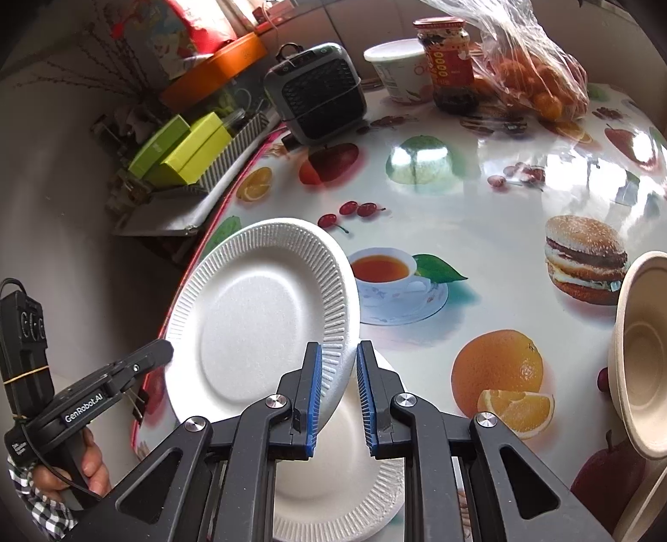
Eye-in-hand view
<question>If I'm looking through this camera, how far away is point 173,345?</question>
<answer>Looks like 18.3cm.</answer>
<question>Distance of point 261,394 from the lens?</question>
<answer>It's about 14.3cm away.</answer>
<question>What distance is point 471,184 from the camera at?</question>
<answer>Maybe 21.5cm.</answer>
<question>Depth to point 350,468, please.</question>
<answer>Approximately 14.1cm.</answer>
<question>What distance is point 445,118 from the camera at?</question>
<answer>Depth: 28.0cm.</answer>
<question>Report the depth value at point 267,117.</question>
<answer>52.6cm.</answer>
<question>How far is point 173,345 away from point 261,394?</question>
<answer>Approximately 9.7cm.</answer>
